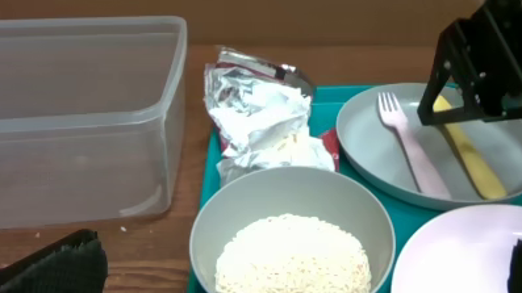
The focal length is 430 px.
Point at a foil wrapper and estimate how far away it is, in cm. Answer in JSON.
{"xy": [259, 92], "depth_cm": 38.8}
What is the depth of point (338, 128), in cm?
39.3
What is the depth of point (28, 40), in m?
0.395
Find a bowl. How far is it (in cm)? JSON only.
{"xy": [297, 191], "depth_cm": 30.3}
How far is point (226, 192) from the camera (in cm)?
28.0
